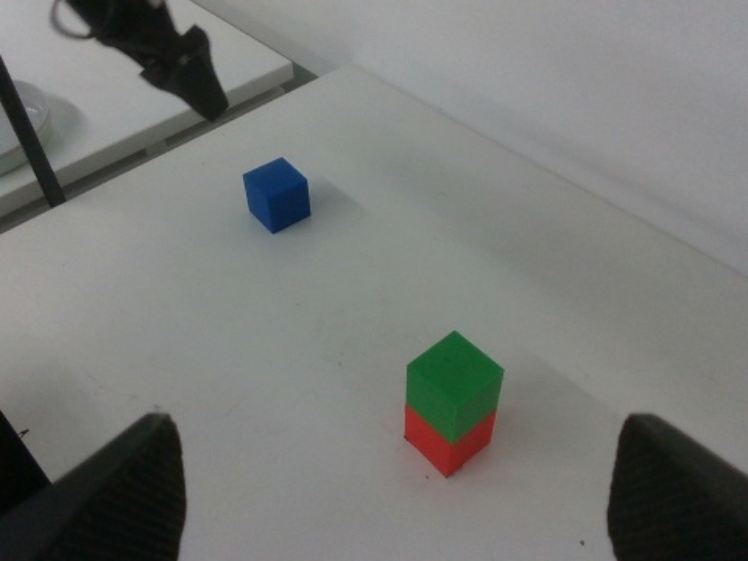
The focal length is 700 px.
Query: how far left or right do the fingers have to go to be in line with the green cube
Answer in centimetres. Roughly is fine.
Result: right: 6
Query: How far must I push the gripper forward so the fingertips line up with the green cube? Answer in centimetres. Roughly is fine. Leave out the unit.
Result: 34
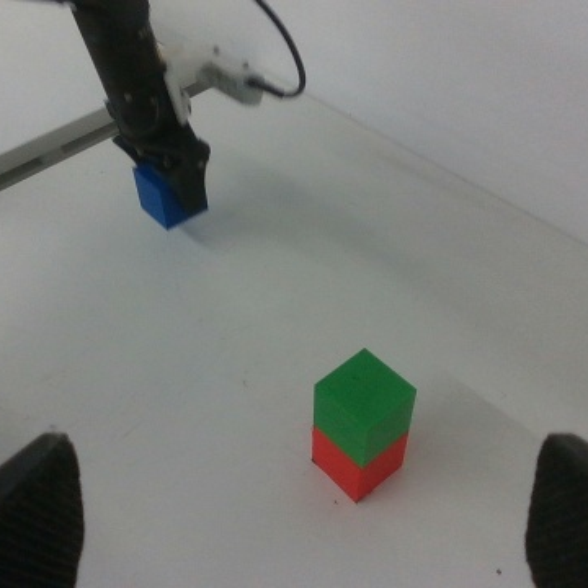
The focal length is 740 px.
Query: how far left or right do the fingers have to go to be in line with the green cube
Answer in centimetres. Roughly is fine.
Result: right: 6
Query: How far must I push the gripper forward so the fingertips line up with the green cube? Answer in centimetres. Roughly is fine. Leave out the unit.
Result: 34
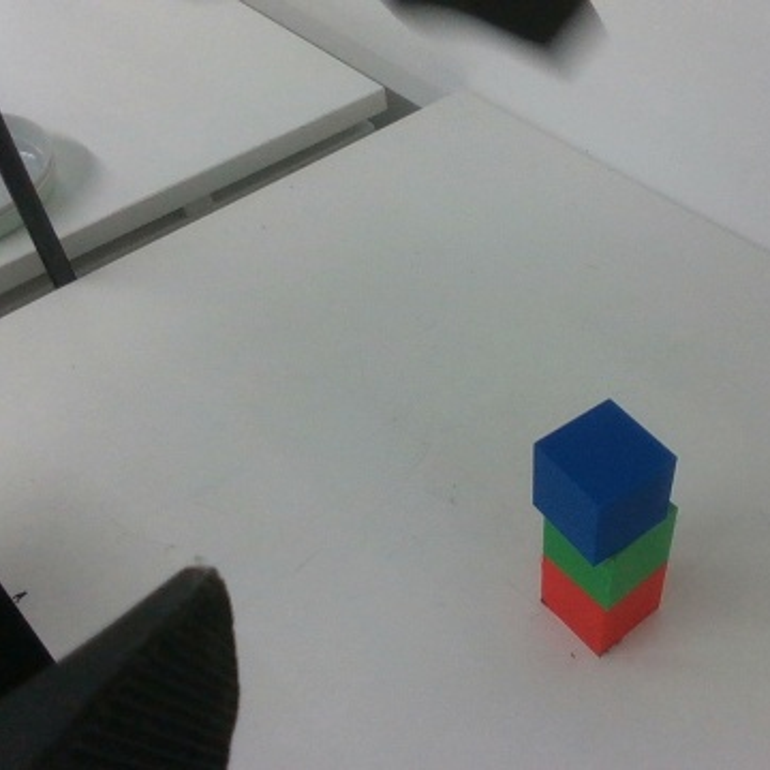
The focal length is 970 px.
Query: how far left or right do the fingers have to go to be in line with the blue cube
Answer in centimetres. Roughly is fine.
Result: right: 5
Query: How far must I push the gripper forward so the fingertips line up with the blue cube? Answer in centimetres. Roughly is fine. Leave out the unit.
Result: 32
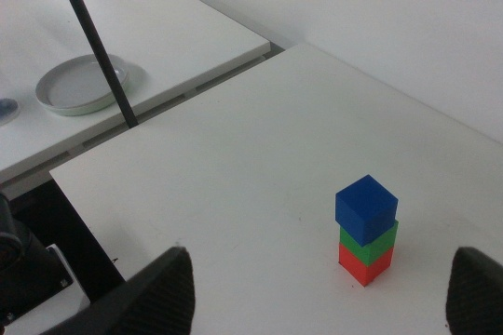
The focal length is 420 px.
Query: how far left or right do the fingers have to go to be in line with the blue cube
Answer in centimetres. Roughly is fine.
Result: right: 7
Query: How far must I push the gripper forward so the fingertips line up with the blue cube? Answer in centimetres. Roughly is fine. Leave out the unit.
Result: 32
